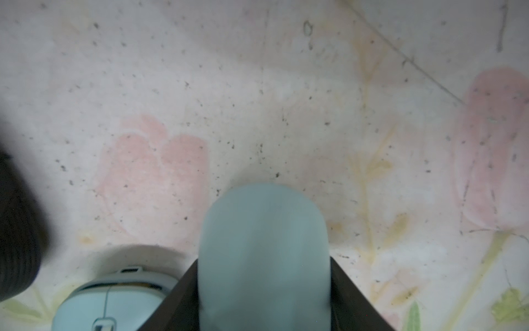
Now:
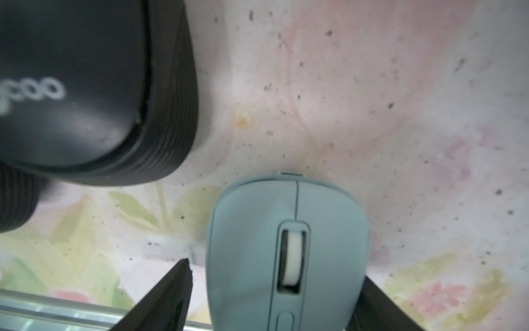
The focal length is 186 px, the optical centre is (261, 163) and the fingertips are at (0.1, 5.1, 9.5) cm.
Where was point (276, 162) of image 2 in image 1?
[121, 261]
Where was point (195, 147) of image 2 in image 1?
[56, 259]
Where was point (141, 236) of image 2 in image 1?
[30, 328]
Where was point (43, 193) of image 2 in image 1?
out of view
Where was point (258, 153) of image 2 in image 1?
[106, 256]
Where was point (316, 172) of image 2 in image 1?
[153, 263]
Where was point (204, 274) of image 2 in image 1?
out of view
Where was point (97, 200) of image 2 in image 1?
out of view
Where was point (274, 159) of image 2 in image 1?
[119, 259]
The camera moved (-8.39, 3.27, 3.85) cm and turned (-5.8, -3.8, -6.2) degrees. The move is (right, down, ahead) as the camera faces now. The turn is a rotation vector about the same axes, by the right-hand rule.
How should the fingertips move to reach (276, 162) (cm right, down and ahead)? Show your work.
In image 1: (121, 261)
Lens distortion: small
With the camera's turn undone = (121, 261) rotated by (5.8, 3.8, 6.2) degrees = (137, 221)
Parallax in x = 137 − 276 = -139 px
Pixels from centre = 137 − 261 = -124 px
Depth = (focal length × move right − pixels from centre × move ahead) / parallax = (186 × (-8.39) − (-124) × 3.85) / (-139) = (-1560.54 − (-477.4)) / (-139) = -1083.14 / (-139) = 7.8 cm
Right of the camera = (x − centre x) × depth / focal length = (276 − 261) × 7.8 / 186 = 0.6 cm
Down from the camera = (y − centre y) × depth / focal length = (162 − 163) × 7.8 / 186 = 0.0 cm
From the fingertips = (right, down, depth) − fingertips = (0.6, 0.0, 7.8) − (0.1, 5.1, 9.5) = (0.5, -5.1, -1.7) cm
Would closing now pinch that exact spot? no
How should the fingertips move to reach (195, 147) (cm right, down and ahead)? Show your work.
In image 1: (56, 259)
Lens distortion: small
With the camera's turn undone = (56, 259) rotated by (5.8, 3.8, 6.2) degrees = (81, 212)
Parallax in x = 81 − 195 = -114 px
Pixels from centre = 81 − 261 = -180 px
Depth = (focal length × move right − pixels from centre × move ahead) / parallax = (186 × (-8.39) − (-180) × 3.85) / (-114) = (-1560.54 − (-693)) / (-114) = -867.54 / (-114) = 7.6 cm
Right of the camera = (x − centre x) × depth / focal length = (195 − 261) × 7.6 / 186 = -2.7 cm
Down from the camera = (y − centre y) × depth / focal length = (147 − 163) × 7.6 / 186 = -0.7 cm
From the fingertips = (right, down, depth) − fingertips = (-2.7, -0.7, 7.6) − (0.1, 5.1, 9.5) = (-2.8, -5.8, -1.9) cm
Would closing now pinch that exact spot? no
